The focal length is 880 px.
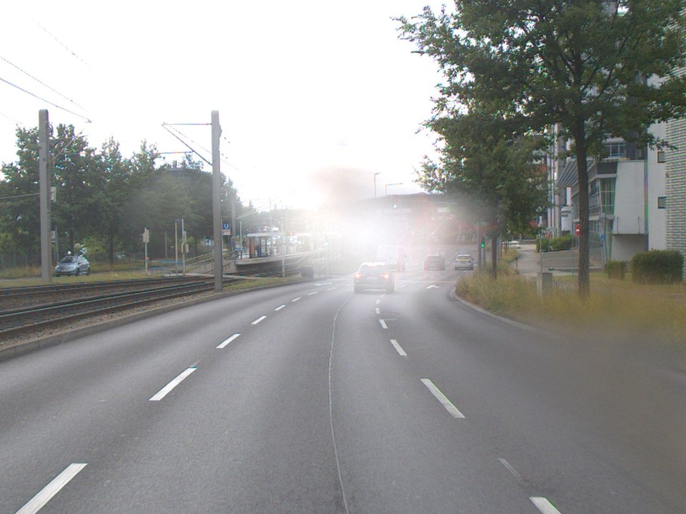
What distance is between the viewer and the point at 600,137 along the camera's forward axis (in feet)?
69.3

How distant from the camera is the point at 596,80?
23.9 metres

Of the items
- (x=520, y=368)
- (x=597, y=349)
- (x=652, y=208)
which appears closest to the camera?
(x=520, y=368)

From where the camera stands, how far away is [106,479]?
20.4ft

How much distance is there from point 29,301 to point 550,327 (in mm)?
16524

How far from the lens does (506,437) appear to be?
792 centimetres

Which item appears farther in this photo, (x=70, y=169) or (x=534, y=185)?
(x=70, y=169)

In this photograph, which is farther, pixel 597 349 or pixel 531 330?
pixel 531 330

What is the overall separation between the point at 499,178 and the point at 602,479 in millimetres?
29787

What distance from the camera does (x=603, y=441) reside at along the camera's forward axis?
25.4 feet

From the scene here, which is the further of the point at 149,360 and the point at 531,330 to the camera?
the point at 531,330

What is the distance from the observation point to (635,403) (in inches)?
389

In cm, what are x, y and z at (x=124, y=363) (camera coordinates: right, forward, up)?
(-322, 1284, -150)

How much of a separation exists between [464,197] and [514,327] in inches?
596

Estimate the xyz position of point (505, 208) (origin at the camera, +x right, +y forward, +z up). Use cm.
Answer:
(646, 3498, 182)

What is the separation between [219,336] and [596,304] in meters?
7.62

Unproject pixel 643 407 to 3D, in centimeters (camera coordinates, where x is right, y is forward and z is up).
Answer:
(327, 961, -156)

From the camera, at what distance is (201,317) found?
76.9 ft

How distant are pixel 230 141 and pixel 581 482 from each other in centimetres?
3719

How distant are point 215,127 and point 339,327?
2021cm

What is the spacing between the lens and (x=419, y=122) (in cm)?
2165

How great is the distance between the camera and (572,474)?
6488mm

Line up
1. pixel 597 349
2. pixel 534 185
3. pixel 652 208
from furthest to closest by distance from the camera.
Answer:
pixel 652 208 > pixel 534 185 > pixel 597 349
